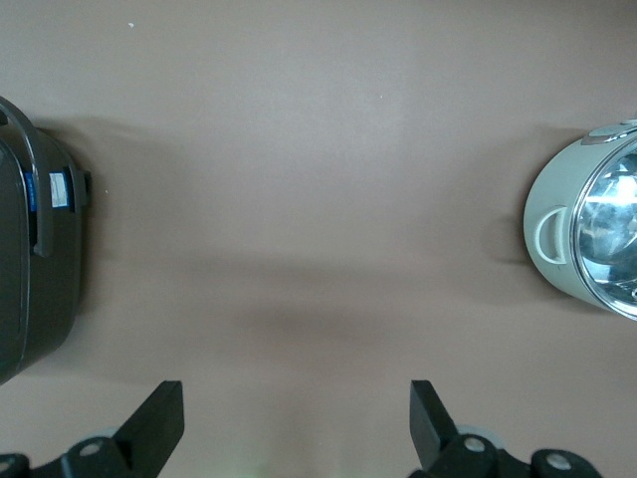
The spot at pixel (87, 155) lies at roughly 57.8 cm from the camera.
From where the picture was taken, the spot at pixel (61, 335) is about 53.6 cm away.
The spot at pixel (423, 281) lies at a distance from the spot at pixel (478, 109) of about 26.7 cm.
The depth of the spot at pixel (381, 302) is 60.7 cm.
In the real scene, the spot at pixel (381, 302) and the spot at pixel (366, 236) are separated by 10.7 cm, point to point.
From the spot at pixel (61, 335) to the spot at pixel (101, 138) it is 29.0 cm.
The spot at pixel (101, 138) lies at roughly 57.4 cm from the camera.
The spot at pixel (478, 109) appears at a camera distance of 55.6 cm.
